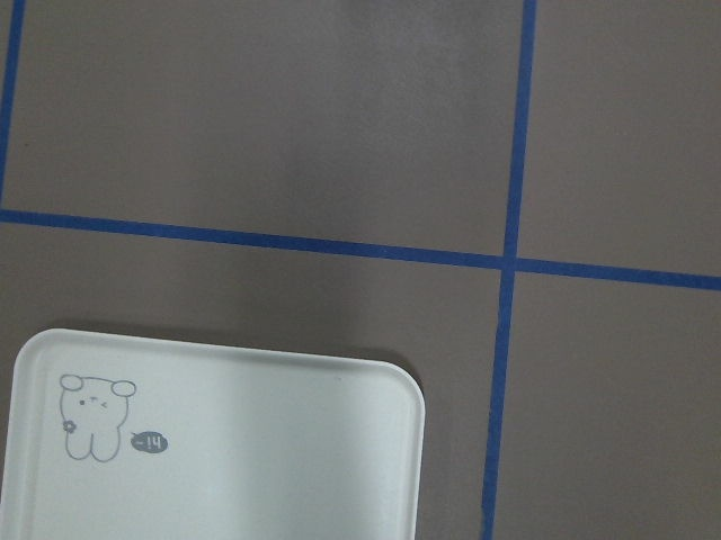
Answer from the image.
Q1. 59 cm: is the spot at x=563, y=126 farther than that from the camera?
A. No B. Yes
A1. A.

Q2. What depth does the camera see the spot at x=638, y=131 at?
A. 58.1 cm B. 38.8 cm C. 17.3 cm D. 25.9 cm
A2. B.

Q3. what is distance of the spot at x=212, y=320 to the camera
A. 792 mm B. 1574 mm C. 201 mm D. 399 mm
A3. D.

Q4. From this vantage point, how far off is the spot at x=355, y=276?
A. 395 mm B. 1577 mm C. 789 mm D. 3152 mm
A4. A.

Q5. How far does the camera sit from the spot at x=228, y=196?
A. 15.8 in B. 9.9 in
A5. A.

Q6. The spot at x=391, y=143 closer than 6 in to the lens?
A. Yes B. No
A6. B.

